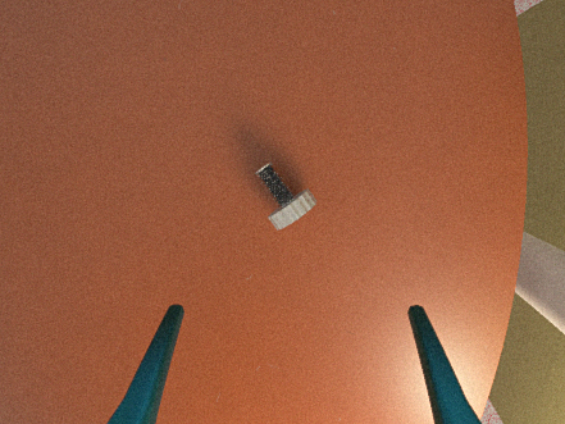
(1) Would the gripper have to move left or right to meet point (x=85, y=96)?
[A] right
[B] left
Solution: [B]
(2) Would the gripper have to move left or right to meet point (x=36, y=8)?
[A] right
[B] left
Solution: [B]
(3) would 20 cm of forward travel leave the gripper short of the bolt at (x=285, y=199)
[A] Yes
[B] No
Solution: [B]
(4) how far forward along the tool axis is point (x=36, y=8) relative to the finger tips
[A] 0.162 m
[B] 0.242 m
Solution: [B]
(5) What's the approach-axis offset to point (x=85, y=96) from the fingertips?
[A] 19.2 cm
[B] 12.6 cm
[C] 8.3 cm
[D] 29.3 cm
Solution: [A]
